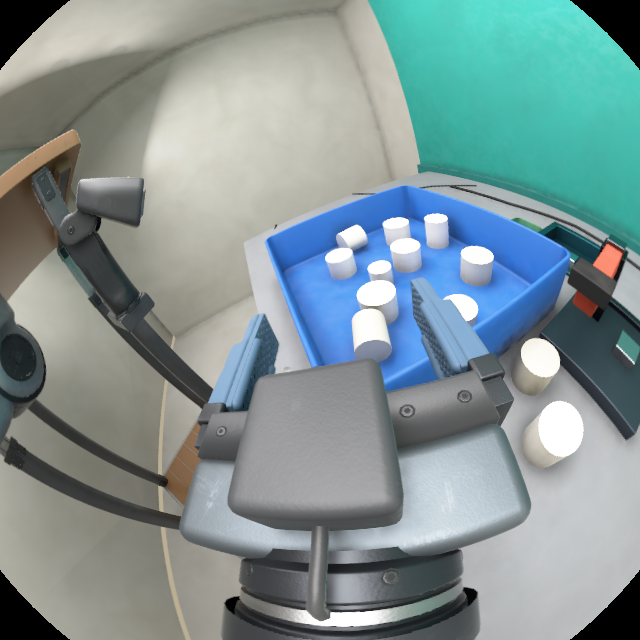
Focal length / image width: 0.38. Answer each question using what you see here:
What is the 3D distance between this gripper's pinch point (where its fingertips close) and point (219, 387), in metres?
0.087

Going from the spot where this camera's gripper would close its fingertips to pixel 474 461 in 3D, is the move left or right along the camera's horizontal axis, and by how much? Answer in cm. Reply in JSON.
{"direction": "right", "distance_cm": 2.4}

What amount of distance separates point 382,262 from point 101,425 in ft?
5.106

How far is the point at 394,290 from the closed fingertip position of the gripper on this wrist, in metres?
0.271

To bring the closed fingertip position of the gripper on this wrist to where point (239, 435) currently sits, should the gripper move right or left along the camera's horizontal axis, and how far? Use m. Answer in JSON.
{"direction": "left", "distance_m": 0.039}

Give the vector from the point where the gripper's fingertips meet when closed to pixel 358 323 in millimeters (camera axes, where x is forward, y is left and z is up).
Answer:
(211, -45, -9)

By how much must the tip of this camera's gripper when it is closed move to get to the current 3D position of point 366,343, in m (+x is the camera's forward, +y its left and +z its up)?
(0.181, -0.052, -0.037)

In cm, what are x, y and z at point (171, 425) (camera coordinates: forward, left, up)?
(135.8, 101.9, -72.4)

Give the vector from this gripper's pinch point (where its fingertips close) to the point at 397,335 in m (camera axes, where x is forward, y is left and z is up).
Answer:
(0.236, -0.116, -0.030)

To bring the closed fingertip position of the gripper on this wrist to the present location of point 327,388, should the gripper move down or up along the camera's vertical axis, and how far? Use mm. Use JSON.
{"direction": "down", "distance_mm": 18}

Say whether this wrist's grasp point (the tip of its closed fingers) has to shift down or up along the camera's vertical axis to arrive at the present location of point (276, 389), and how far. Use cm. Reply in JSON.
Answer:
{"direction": "down", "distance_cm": 2.0}

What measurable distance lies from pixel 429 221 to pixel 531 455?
0.505m

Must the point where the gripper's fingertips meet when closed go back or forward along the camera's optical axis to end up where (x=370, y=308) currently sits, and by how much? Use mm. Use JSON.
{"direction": "forward", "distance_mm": 239}

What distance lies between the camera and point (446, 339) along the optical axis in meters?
0.094

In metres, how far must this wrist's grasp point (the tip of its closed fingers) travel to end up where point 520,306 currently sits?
0.251

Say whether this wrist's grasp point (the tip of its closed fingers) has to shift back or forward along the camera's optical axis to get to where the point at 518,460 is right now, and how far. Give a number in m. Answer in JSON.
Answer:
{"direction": "forward", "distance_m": 0.037}

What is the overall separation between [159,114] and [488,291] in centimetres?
215.6

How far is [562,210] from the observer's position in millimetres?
534

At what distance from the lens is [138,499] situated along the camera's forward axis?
2.685ft

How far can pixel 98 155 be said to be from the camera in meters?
0.992
